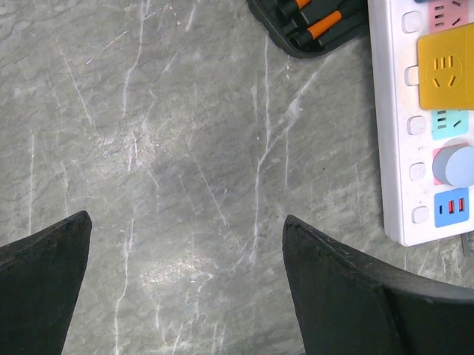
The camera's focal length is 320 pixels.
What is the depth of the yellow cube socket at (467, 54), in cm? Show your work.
Physical size ≈ 5.8 cm
Endpoints: (467, 24), (467, 109)
Apparent size = 109 − 24 = 85 px
Depth = focal length × physical size ÷ apparent size = 320 × 5.8 ÷ 85 = 21.8 cm
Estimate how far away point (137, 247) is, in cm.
34.0
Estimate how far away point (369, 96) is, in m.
0.324
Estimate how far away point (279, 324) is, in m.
0.353
